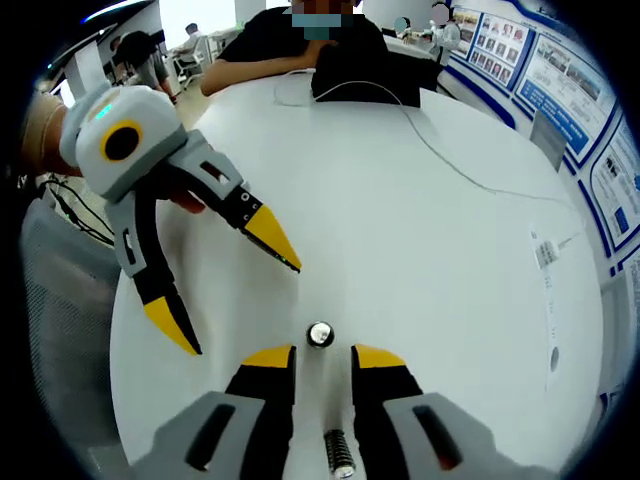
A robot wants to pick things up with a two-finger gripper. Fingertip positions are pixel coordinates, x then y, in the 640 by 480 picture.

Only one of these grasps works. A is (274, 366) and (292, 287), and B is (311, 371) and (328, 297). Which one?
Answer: B

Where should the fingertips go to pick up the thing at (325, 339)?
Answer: [[301, 316], [340, 353]]

